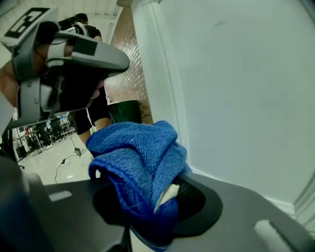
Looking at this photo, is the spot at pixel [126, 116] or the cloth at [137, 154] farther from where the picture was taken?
Looks like the spot at pixel [126, 116].
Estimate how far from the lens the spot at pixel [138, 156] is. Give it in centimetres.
Looks like 7.1 centimetres.
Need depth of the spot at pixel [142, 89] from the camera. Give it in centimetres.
Around 113.5 centimetres.
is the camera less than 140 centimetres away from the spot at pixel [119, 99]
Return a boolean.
false
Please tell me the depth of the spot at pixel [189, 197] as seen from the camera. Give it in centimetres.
Approximately 6.6 centimetres.
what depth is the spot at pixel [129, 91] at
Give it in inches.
Close to 60.2 inches.
